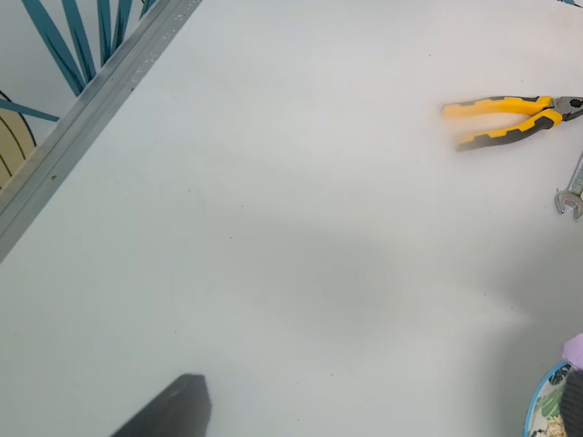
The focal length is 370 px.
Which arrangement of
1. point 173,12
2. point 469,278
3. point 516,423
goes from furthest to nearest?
point 173,12
point 469,278
point 516,423

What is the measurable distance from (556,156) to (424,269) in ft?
0.618

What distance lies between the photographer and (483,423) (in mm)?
249

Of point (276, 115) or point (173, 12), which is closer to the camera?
point (276, 115)

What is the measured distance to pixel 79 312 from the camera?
309 millimetres

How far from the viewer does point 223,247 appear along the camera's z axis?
318 millimetres

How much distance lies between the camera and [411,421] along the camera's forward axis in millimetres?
257

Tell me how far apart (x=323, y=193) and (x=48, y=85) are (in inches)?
11.29

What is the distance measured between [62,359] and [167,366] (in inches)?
2.59

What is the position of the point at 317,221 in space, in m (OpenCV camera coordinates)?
(0.023, 0.002, 0.320)

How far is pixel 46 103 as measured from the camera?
0.418m

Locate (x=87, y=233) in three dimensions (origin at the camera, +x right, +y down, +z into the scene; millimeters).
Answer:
(-148, 7, 332)

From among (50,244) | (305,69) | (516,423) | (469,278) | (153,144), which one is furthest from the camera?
(305,69)

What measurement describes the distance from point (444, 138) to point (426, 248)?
0.113 meters

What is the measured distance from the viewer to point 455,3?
1.387 ft

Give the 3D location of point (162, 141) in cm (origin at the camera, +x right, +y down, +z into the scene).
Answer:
(-10.9, -6.6, 36.2)

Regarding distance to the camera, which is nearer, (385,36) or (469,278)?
(469,278)

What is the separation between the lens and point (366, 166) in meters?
0.336

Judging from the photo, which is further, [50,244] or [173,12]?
[173,12]

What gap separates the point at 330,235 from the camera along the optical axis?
1.030ft

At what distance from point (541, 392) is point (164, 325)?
25.2 cm

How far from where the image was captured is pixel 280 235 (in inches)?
12.52

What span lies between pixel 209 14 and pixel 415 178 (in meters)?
0.288
